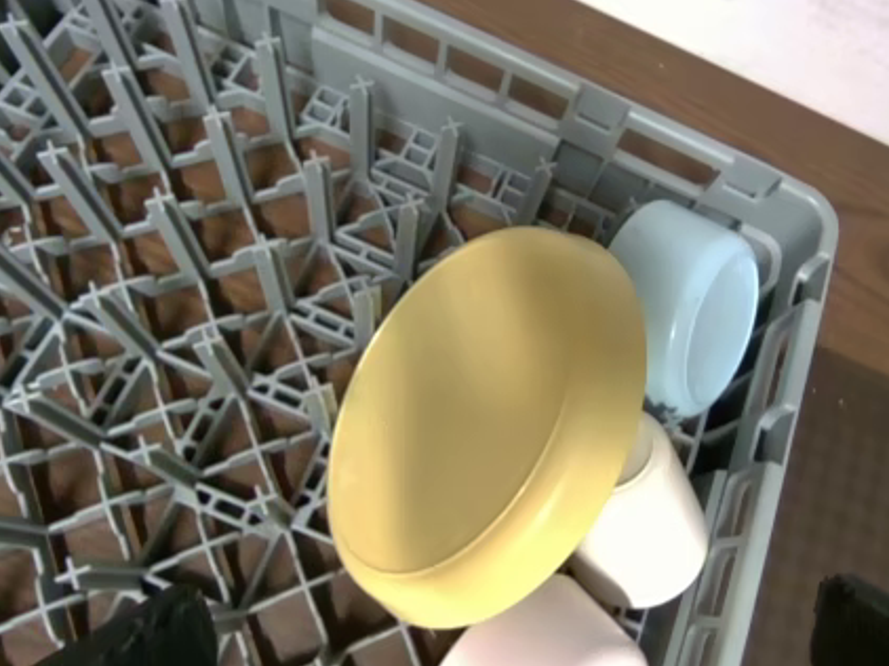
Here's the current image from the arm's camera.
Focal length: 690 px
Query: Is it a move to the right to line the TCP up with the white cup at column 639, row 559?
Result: Yep.
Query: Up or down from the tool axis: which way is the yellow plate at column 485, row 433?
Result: Down.
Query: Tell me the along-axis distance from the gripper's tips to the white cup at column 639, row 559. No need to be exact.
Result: About 18 cm.
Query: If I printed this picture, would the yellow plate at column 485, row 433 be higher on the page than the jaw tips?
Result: Yep.
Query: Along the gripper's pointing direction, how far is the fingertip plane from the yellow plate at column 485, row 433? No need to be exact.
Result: About 15 cm.
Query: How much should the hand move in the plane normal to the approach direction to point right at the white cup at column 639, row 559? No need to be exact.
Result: Right by 6 cm / down by 14 cm.
